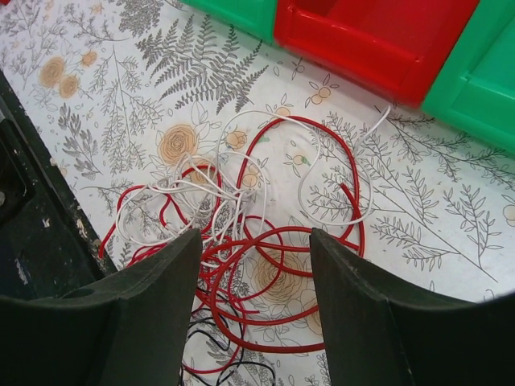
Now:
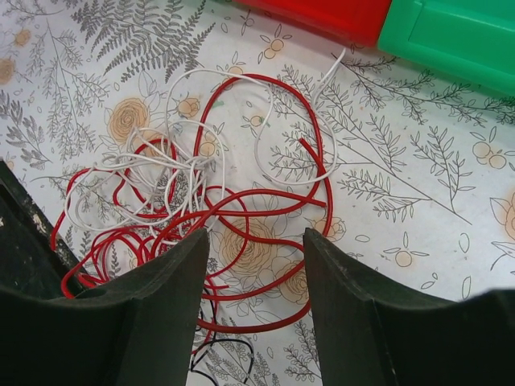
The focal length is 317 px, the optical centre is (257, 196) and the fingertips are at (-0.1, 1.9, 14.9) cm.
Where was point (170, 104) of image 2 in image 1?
[218, 134]
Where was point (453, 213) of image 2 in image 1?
[480, 269]
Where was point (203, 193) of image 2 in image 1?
[242, 221]
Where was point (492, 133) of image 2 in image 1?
out of view
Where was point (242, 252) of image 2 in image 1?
[274, 282]
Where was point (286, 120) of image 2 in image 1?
[326, 162]
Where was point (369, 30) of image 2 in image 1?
[415, 94]
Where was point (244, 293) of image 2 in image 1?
[271, 320]
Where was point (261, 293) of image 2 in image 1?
[289, 322]
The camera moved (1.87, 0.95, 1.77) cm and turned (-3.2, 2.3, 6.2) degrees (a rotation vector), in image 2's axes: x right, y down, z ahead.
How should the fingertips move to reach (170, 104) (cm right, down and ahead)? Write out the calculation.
Same point in image 1: (218, 134)
Lens distortion: small
Corrected for the turn = (218, 134) rotated by (3.2, -2.3, -6.2) degrees = (197, 120)
Parallax in x = 197 − 170 = 27 px
Pixels from centre = 197 − 257 = -60 px
Depth = (focal length × move right − pixels from centre × move ahead) ÷ parallax = (317 × 1.87 − (-60) × 1.77) ÷ 27 = (592.79 − (-106.2)) ÷ 27 = 698.99 ÷ 27 = 25.9 cm
Right of the camera = (x − centre x) × depth ÷ focal length = (170 − 257) × 25.9 ÷ 317 = -7.1 cm
Down from the camera = (y − centre y) × depth ÷ focal length = (104 − 196) × 25.9 ÷ 317 = -7.5 cm
Offset = (right, down, depth) − fingertips = (-7.1, -7.5, 25.9) − (-0.1, 1.9, 14.9) = (-7.0, -9.4, 11.0) cm
Would closing now pinch that exact spot? no
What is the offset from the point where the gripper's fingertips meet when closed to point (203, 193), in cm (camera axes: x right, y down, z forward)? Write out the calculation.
Same point in image 1: (242, 221)
Lens distortion: small
Corrected for the turn = (242, 221) rotated by (3.2, -2.3, -6.2) degrees = (231, 205)
Parallax in x = 231 − 203 = 28 px
Pixels from centre = 231 − 257 = -26 px
Depth = (focal length × move right − pixels from centre × move ahead) ÷ parallax = (317 × 1.87 − (-26) × 1.77) ÷ 28 = (592.79 − (-46.02)) ÷ 28 = 638.81 ÷ 28 = 22.8 cm
Right of the camera = (x − centre x) × depth ÷ focal length = (203 − 257) × 22.8 ÷ 317 = -3.9 cm
Down from the camera = (y − centre y) × depth ÷ focal length = (193 − 196) × 22.8 ÷ 317 = -0.2 cm
Offset = (right, down, depth) − fingertips = (-3.9, -0.2, 22.8) − (-0.1, 1.9, 14.9) = (-3.8, -2.1, 7.9) cm
Would closing now pinch that exact spot? no
